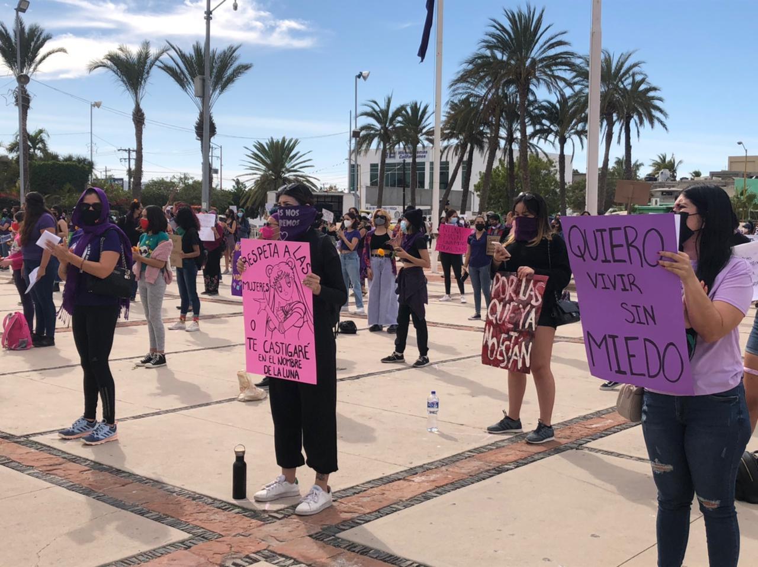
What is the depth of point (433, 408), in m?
6.56
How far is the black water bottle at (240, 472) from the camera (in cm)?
484.0
